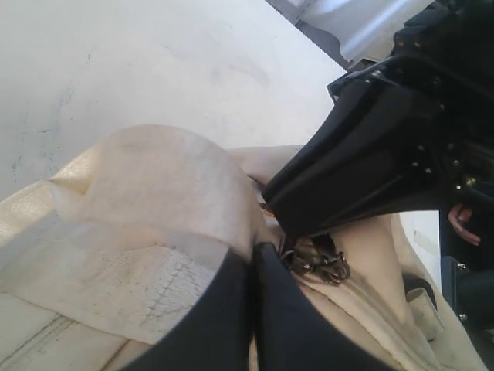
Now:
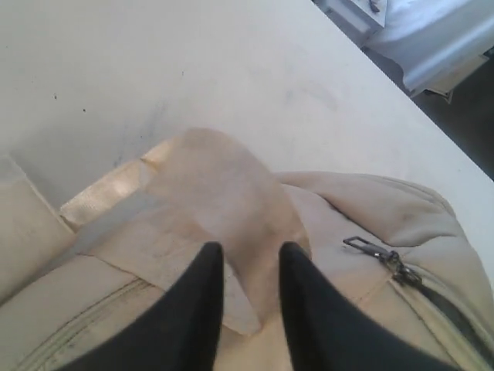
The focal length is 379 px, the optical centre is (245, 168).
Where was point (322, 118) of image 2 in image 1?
[253, 95]
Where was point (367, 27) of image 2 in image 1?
[301, 0]
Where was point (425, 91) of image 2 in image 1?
[363, 60]
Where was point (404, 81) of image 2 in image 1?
[342, 52]
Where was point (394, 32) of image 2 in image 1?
[326, 3]
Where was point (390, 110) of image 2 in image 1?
[323, 81]
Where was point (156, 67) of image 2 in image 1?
[56, 52]
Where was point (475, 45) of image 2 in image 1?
[403, 11]
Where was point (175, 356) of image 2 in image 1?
on the gripper
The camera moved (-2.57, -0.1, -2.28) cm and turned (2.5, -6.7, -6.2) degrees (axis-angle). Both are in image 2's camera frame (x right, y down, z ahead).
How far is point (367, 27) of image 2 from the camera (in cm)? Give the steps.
In image 1: (301, 0)
Lens distortion: small
Without the rotation = (301, 0) rotated by (-2.5, 6.7, 6.2) degrees = (363, 25)
Parallax in x = 363 - 367 = -4 px, too small to triangulate
Depth ≈ 152.6 cm
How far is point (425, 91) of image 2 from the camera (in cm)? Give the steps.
In image 1: (363, 60)
Lens distortion: small
Without the rotation = (363, 60) rotated by (-2.5, 6.7, 6.2) degrees = (423, 89)
Parallax in x = 423 - 425 = -2 px, too small to triangulate
Depth ≈ 223.1 cm
